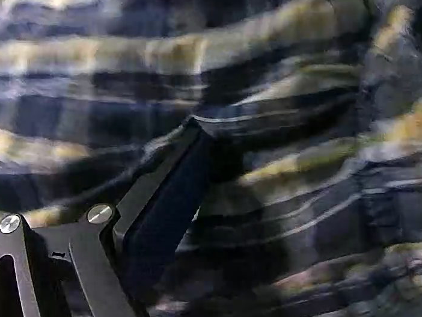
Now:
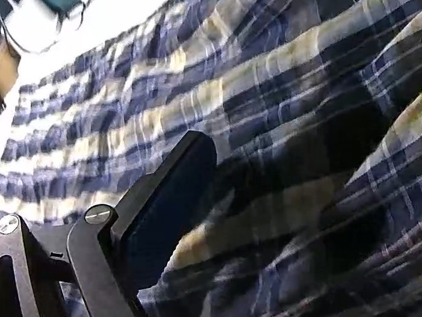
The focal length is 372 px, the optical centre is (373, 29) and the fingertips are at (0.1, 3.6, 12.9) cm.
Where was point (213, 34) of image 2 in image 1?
out of view
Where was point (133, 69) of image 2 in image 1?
out of view
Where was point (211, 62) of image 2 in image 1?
[90, 11]
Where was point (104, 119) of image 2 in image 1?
out of view
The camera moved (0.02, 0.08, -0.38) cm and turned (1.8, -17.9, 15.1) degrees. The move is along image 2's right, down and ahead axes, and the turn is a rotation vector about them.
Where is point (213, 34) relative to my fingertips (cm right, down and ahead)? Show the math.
In image 1: out of view, so can't triangulate
Depth ≈ 17.2 cm
Right of the camera ≈ -7.9 cm
Down from the camera ≈ 0.2 cm
From the fingertips = (right, down, depth) - fingertips = (-7.9, 0.2, 17.2) - (0.1, 3.6, 12.9) = (-8.0, -3.4, 4.3) cm
Between the fingers? no
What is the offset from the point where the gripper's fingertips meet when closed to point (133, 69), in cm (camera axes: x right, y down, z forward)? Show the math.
In image 1: out of view, so can't triangulate
Depth ≈ 21.1 cm
Right of the camera ≈ -16.1 cm
Down from the camera ≈ 2.7 cm
From the fingertips = (right, down, depth) - fingertips = (-16.1, 2.7, 21.1) - (0.1, 3.6, 12.9) = (-16.2, -0.9, 8.2) cm
Between the fingers? no
